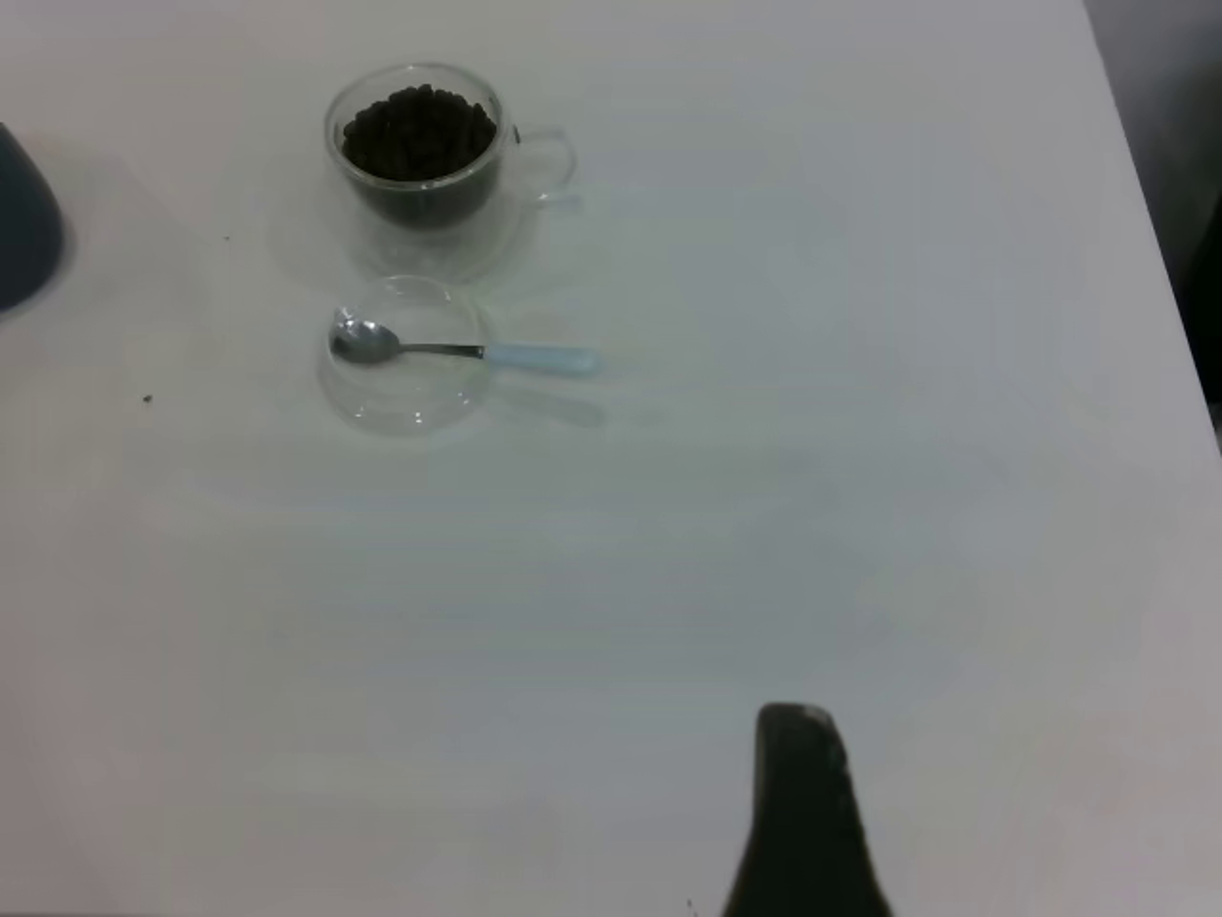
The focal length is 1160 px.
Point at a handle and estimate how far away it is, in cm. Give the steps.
Pixel: (562, 362)
Endpoints: (483, 356), (598, 363)
Apparent size = √((598 - 483)² + (363 - 356)²) = 115 px
Real size ≈ 5.7 cm
Depth = focal length × real size / apparent size = 1160 × 5.7 / 115 = 57.5 cm
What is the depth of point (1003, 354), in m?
0.57
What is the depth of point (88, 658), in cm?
49.5
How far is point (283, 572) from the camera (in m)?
0.51
